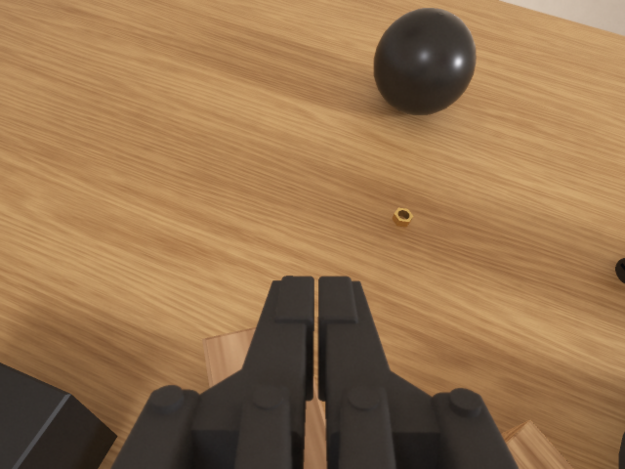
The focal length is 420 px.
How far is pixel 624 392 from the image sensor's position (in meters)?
0.191

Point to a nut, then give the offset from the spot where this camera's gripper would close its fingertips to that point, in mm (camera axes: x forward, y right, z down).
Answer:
(404, 214), offset (130, 52, -32)

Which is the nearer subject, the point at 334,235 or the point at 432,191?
the point at 334,235

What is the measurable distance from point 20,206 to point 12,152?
43mm

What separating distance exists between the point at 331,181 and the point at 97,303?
0.140m

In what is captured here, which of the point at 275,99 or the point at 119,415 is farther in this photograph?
the point at 275,99

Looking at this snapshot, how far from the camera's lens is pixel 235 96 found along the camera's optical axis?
290 millimetres

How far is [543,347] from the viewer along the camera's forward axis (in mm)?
200

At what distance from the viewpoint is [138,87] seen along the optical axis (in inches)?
11.14

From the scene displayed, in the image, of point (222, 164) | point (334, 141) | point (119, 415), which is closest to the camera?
point (119, 415)

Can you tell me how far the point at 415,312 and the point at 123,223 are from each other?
0.504 feet

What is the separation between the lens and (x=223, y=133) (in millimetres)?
265

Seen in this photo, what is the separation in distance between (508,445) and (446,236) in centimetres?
11.4

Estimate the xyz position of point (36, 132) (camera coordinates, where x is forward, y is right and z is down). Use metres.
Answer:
(0.246, -0.163, -0.060)

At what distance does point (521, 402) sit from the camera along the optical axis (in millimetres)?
182

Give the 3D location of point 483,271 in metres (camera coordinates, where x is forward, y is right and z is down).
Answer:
(0.223, 0.092, 0.020)

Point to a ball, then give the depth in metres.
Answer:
(424, 62), 0.251 metres

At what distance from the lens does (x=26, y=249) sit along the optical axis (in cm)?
19.8

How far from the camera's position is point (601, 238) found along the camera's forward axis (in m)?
0.248
